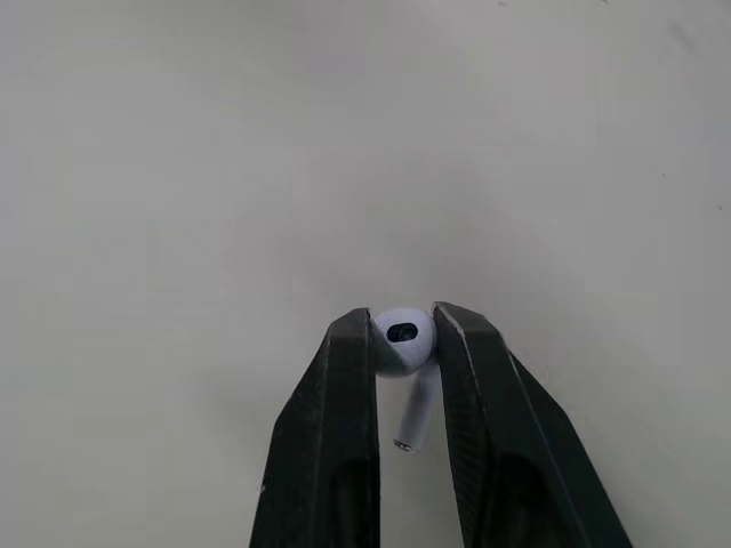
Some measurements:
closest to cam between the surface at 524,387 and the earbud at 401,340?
surface at 524,387
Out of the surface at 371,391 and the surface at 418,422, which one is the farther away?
surface at 418,422
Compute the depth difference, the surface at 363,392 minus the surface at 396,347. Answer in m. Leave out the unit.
-0.023
